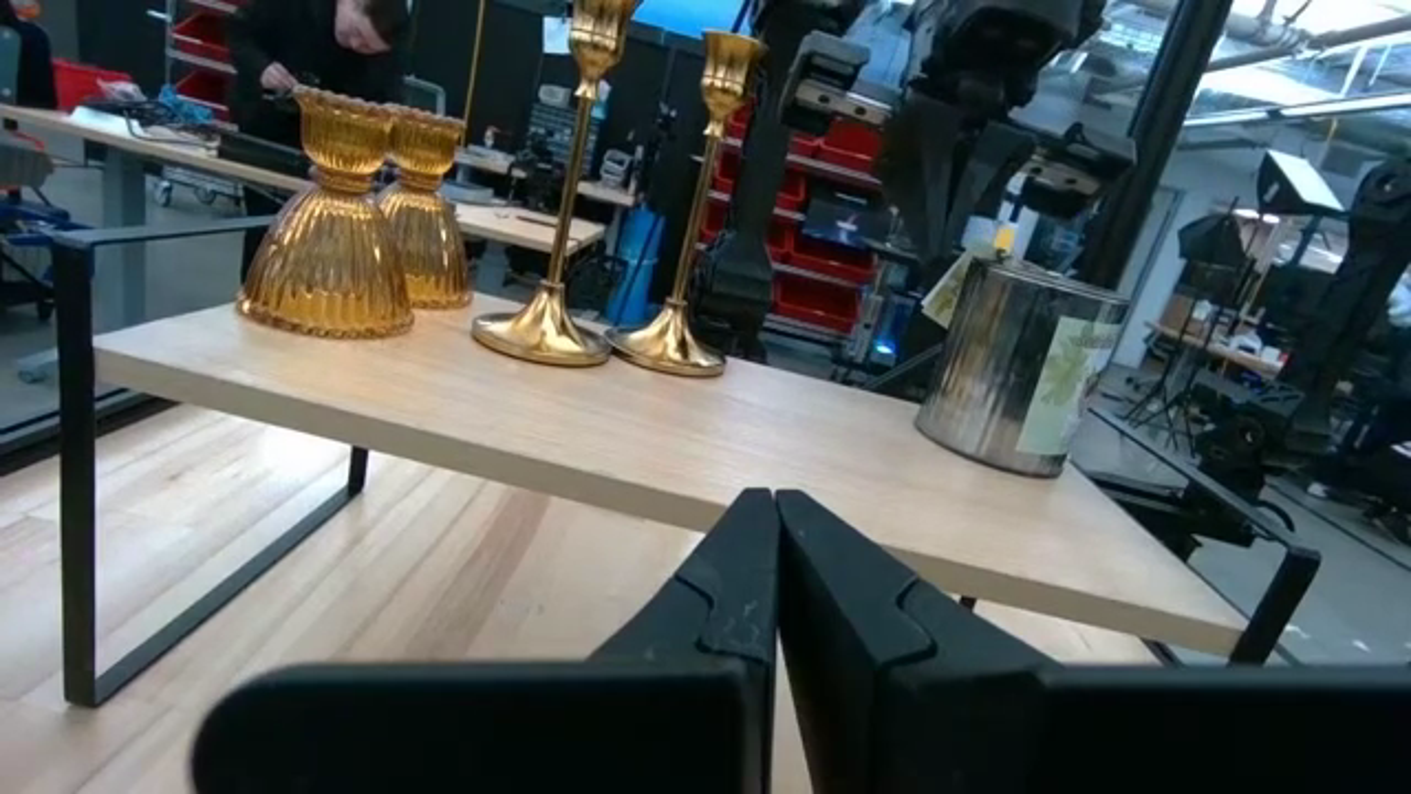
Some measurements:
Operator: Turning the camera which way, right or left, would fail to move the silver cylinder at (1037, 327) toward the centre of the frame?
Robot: Left
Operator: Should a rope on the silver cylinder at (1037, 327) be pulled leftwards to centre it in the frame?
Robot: Yes
